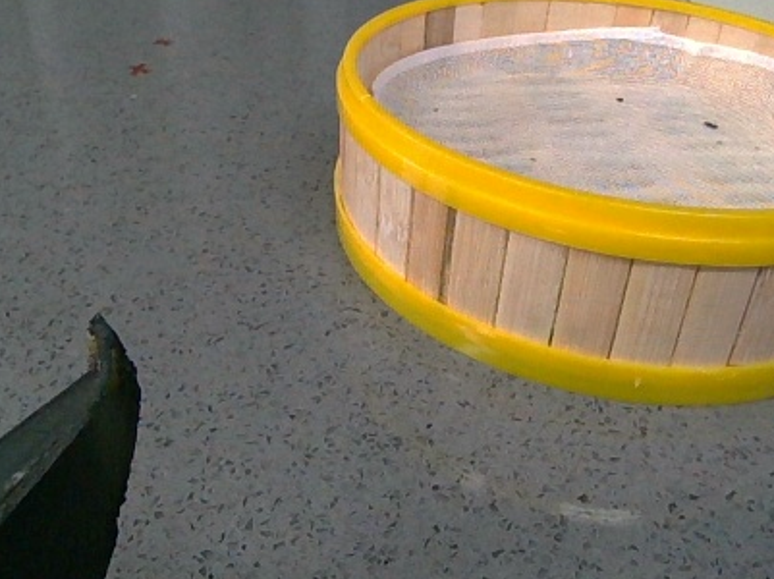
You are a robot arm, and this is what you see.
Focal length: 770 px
1. whats the distance gripper tips -> the yellow-rimmed wooden steamer basket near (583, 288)
4.9 inches
